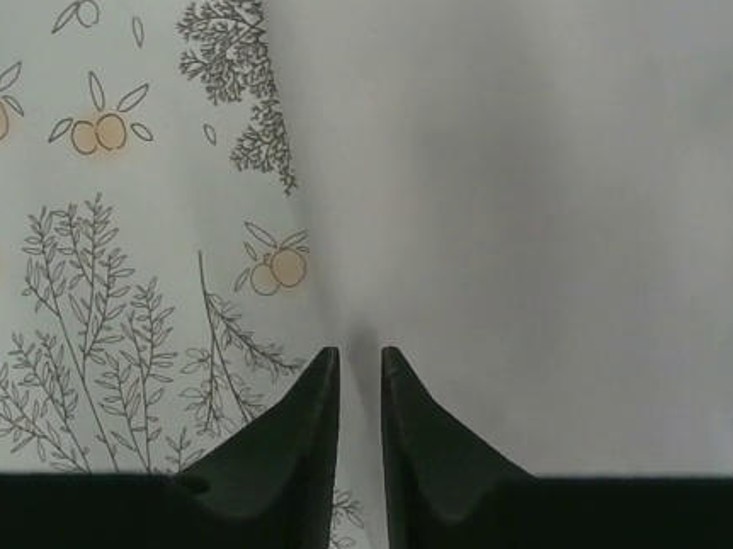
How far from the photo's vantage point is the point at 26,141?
18.5 cm

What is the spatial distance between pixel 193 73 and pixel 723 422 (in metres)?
0.162

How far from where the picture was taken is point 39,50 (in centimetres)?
18.0

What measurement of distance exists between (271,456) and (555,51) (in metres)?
0.120

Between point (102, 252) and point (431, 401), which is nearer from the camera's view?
point (431, 401)

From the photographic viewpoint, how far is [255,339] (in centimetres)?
18.5

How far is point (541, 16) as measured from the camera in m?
0.158

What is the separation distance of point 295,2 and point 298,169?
0.042 meters

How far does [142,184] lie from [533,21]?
0.360 feet

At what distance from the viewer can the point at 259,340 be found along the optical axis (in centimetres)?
18.5

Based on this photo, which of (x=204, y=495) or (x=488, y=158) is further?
(x=488, y=158)

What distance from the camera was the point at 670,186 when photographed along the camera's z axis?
0.159 meters

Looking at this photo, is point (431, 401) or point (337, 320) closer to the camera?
point (431, 401)

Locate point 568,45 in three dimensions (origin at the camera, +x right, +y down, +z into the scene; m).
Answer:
(0.048, -0.054, 0.158)

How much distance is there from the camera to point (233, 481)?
7.6 cm

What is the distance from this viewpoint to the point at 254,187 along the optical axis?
0.178 metres

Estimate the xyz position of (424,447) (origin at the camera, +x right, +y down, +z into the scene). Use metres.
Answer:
(0.008, 0.023, 0.089)

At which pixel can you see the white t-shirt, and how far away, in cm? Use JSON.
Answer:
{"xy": [585, 116], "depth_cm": 16.0}
